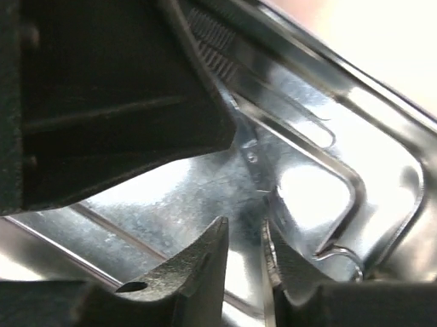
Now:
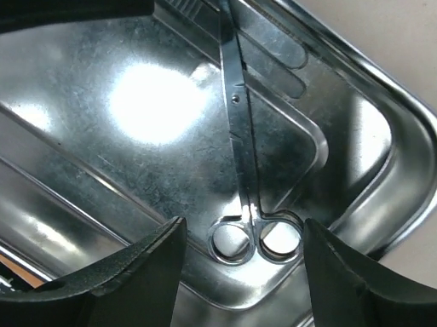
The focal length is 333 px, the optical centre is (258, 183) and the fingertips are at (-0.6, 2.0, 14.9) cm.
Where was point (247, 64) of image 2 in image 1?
[282, 119]
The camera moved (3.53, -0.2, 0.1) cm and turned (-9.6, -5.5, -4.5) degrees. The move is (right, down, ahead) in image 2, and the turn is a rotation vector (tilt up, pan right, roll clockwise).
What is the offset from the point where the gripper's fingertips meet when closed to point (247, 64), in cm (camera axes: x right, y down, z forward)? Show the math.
Same point in image 1: (282, 119)
Lens distortion: small
With the camera's turn undone = (282, 119) rotated by (9.6, 5.5, 4.5) degrees = (324, 61)
Parallax in x = 324 - 247 = 77 px
Pixels from centre = 324 - 258 = 66 px
Depth = (focal length * move right - pixels from centre * move ahead) / parallax = (333 * 3.53 - 66 * 0.1) / 77 = (1175.49 - 6.6) / 77 = 1168.89 / 77 = 15.2 cm
Right of the camera = (x - centre x) * depth / focal length = (247 - 258) * 15.2 / 333 = -0.5 cm
Down from the camera = (y - centre y) * depth / focal length = (64 - 183) * 15.2 / 333 = -5.4 cm
Offset = (right, down, depth) - fingertips = (-0.5, -5.4, 15.2) - (-0.6, 2.0, 14.9) = (0.1, -7.4, 0.3) cm
Is that point where the fingertips would close? no
